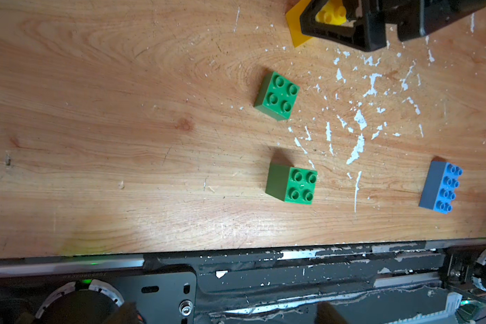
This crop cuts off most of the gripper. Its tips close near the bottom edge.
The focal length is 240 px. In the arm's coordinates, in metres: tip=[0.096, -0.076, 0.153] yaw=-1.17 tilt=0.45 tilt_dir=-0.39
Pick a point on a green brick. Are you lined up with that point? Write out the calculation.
Green brick: pixel (278, 94)
Where the gripper would land: (177, 214)
Error right in the picture ≈ 0.094 m
Error up in the picture ≈ 0.106 m
Picture right, in the arm's axes = (cos(yaw), sin(yaw)) = (cos(-1.17), sin(-1.17)) = (0.390, -0.921)
Picture up, in the arm's axes = (-sin(yaw), cos(yaw)) = (0.921, 0.390)
Move = error right × picture right + error up × picture up = 0.094 × (0.390, -0.921) + 0.106 × (0.921, 0.390) = (0.134, -0.045) m
Goal = tip + move = (0.096, -0.076) + (0.134, -0.045) = (0.230, -0.121) m
Length of the move = √(0.134² + (-0.045)²) = 0.141 m
Lined up (within 0.02 m)? 0.141 ≥ 0.02, so no
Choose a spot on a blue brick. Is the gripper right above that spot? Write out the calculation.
Blue brick: pixel (438, 194)
Where the gripper would land: (177, 214)
Error right in the picture ≈ 0.343 m
Error up in the picture ≈ -0.001 m
Picture right, in the arm's axes = (cos(yaw), sin(yaw)) = (cos(-1.17), sin(-1.17)) = (0.390, -0.921)
Picture up, in the arm's axes = (-sin(yaw), cos(yaw)) = (0.921, 0.390)
Move = error right × picture right + error up × picture up = 0.343 × (0.390, -0.921) + (-0.001) × (0.921, 0.390) = (0.133, -0.316) m
Goal = tip + move = (0.096, -0.076) + (0.133, -0.316) = (0.229, -0.392) m
Length of the move = √(0.133² + (-0.316)²) = 0.343 m
Lined up (within 0.02 m)? 0.343 ≥ 0.02, so no
